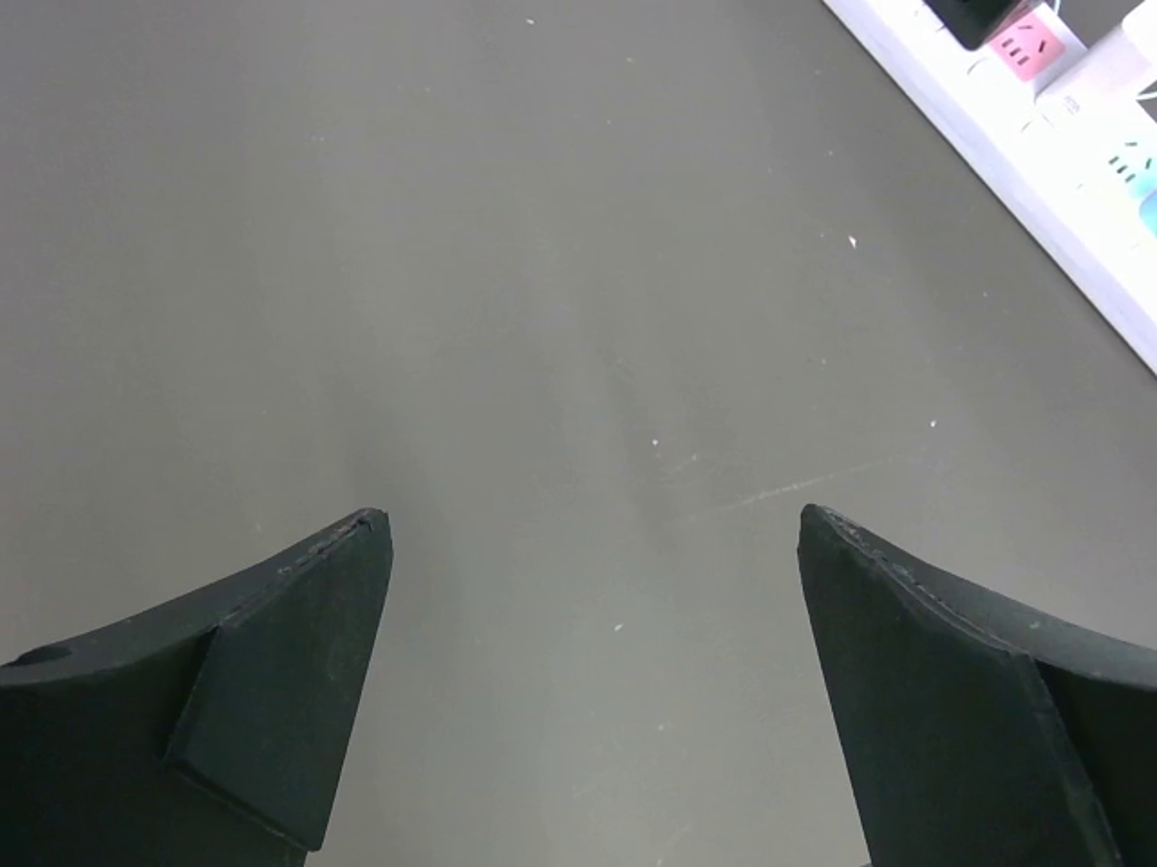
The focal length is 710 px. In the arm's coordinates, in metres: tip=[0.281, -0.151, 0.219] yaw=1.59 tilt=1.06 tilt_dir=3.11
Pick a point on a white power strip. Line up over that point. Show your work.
White power strip: pixel (1074, 181)
Going straight down, the gripper lands at: (561, 551)
Offset right in the picture ≈ 0.266 m
Offset up in the picture ≈ 0.190 m
Picture right, in the arm's axes = (cos(yaw), sin(yaw)) = (cos(1.59), sin(1.59)) = (-0.019, 1.000)
Picture up, in the arm's axes = (-sin(yaw), cos(yaw)) = (-1.000, -0.019)
Move = offset right × picture right + offset up × picture up = 0.266 × (-0.019, 1.000) + 0.190 × (-1.000, -0.019) = (-0.195, 0.262) m
Target = tip + move = (0.281, -0.151) + (-0.195, 0.262) = (0.086, 0.111) m
Distance to move = √((-0.195)² + 0.262²) = 0.327 m
Lined up to begin with (within 0.02 m)? 0.327 ≥ 0.02, so no
